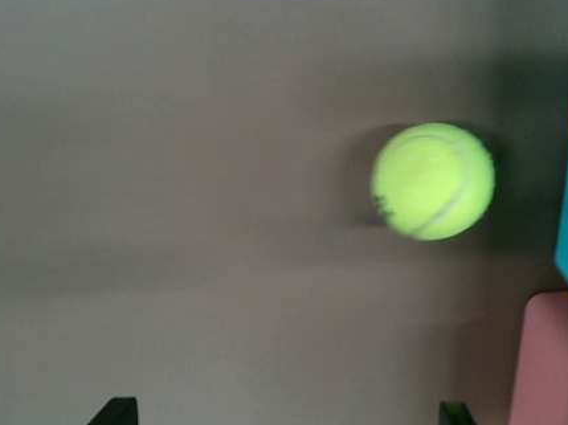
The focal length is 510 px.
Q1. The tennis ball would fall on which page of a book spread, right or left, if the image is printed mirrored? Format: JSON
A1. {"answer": "left"}

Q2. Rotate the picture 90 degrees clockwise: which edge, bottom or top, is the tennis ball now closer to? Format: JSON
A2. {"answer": "bottom"}

